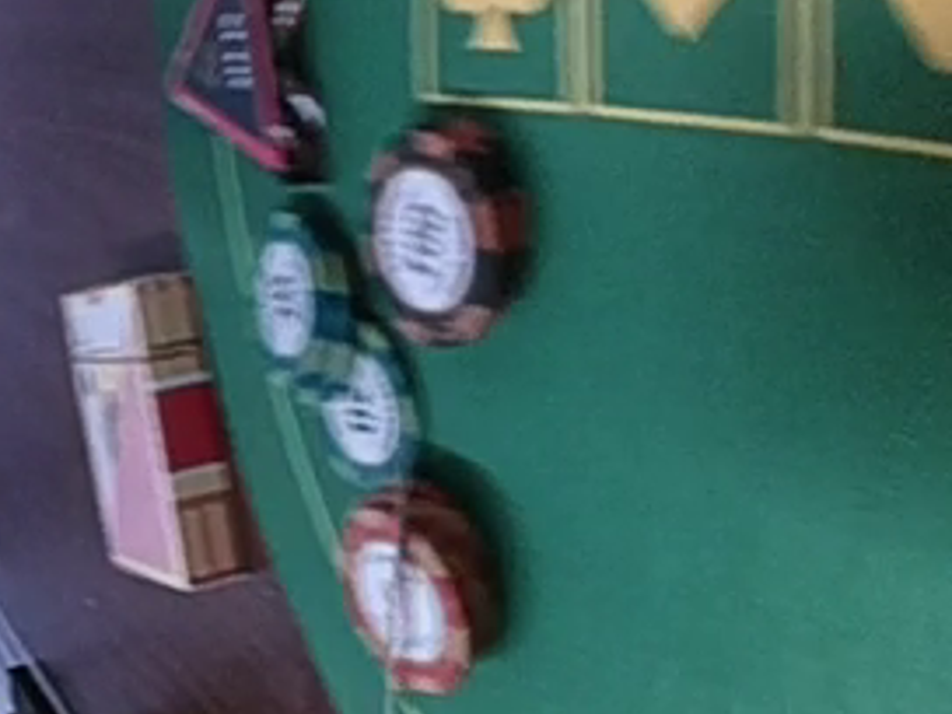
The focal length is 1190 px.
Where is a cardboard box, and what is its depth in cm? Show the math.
Location: (176, 530)
Edge pixels: (120, 286), (190, 590)
Size in the image = √((190 − 120)² + (590 − 286)²) = 312 px
Actual size ≈ 9.0 cm
Distance = focal length × actual size ÷ size in the image = 1190 × 9.0 ÷ 312 = 34.3 cm
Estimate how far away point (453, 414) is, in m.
0.234
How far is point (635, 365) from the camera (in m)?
0.186
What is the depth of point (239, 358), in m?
0.316
